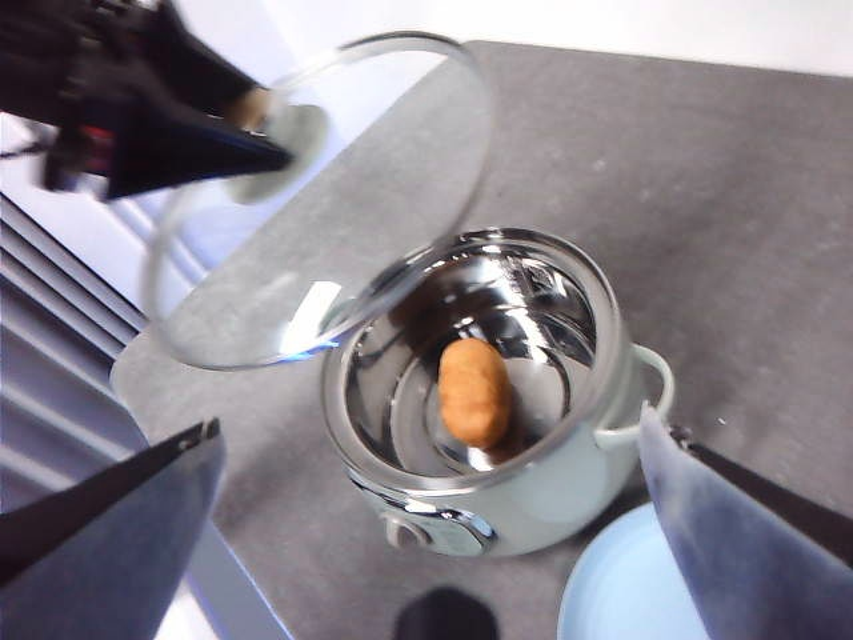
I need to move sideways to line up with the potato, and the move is 3.0 centimetres right.
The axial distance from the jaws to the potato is 29.0 centimetres.
